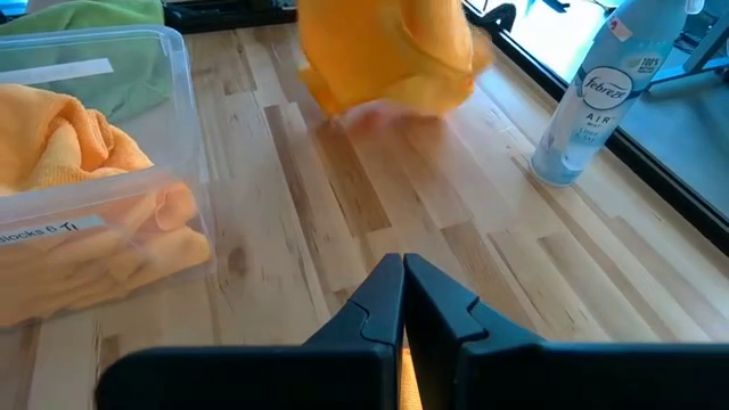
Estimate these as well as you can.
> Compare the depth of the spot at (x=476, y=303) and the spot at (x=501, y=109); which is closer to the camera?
The spot at (x=476, y=303)
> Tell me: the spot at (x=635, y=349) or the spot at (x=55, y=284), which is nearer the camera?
The spot at (x=635, y=349)
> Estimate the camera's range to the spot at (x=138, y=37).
11.9 inches
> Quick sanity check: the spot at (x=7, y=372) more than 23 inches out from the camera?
Nope
